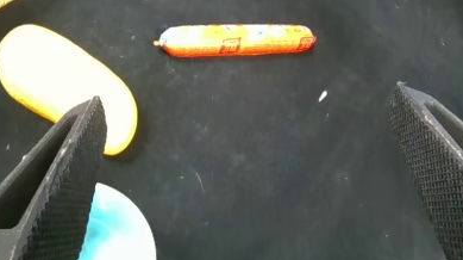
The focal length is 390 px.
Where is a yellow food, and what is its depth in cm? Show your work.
Position in the image: (52, 76)
Edges: (0, 45), (136, 127)
Span in the image = sqrt((136 - 0)^2 + (127 - 45)^2) = 159 px
True span ≈ 11.2 cm
Distance = focal length * true span / span in the image = 390 * 11.2 / 159 = 27.5 cm
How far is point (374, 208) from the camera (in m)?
0.366
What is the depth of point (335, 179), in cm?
36.3
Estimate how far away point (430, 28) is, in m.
0.512
